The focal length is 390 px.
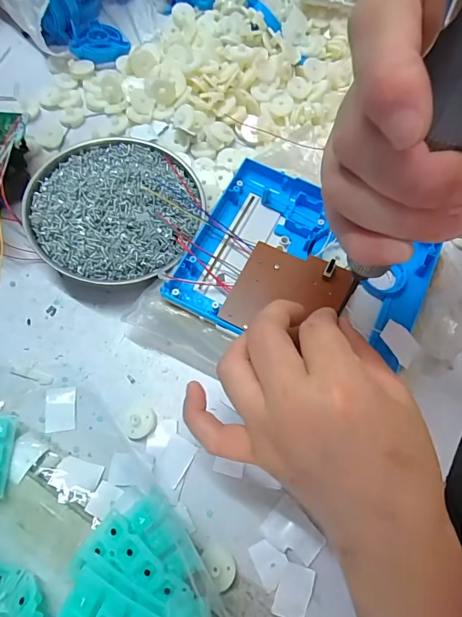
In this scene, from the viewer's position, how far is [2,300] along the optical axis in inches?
11.78

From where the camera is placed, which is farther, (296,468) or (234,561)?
(234,561)

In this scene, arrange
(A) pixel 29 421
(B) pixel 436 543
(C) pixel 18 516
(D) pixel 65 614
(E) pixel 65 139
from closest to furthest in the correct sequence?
1. (B) pixel 436 543
2. (D) pixel 65 614
3. (C) pixel 18 516
4. (A) pixel 29 421
5. (E) pixel 65 139

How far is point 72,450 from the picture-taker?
265 millimetres

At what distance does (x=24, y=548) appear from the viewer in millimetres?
235

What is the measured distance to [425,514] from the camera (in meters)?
0.17

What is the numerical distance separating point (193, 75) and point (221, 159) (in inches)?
3.26

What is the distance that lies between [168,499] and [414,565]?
0.487 feet

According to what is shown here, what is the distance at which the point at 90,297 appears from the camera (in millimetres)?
306

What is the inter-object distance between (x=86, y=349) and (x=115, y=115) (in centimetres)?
22.0

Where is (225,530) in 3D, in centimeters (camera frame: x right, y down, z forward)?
(-0.3, 14.3, 25.2)

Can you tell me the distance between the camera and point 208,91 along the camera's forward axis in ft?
1.19

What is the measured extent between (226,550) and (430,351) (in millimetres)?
190

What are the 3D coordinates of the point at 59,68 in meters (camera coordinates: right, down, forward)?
(-0.168, -0.236, 0.384)

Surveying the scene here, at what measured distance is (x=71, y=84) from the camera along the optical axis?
378mm

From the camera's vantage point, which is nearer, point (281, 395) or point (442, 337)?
point (281, 395)

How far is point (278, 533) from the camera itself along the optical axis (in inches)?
9.90

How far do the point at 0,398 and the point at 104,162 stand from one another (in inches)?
7.79

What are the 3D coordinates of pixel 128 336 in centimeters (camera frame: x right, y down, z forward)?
(-7.7, 2.1, 29.5)

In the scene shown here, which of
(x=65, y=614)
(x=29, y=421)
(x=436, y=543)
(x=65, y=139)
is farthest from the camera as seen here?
(x=65, y=139)

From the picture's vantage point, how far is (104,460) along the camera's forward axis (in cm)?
26.3

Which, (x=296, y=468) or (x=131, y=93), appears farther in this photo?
(x=131, y=93)

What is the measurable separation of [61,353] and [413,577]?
0.819ft
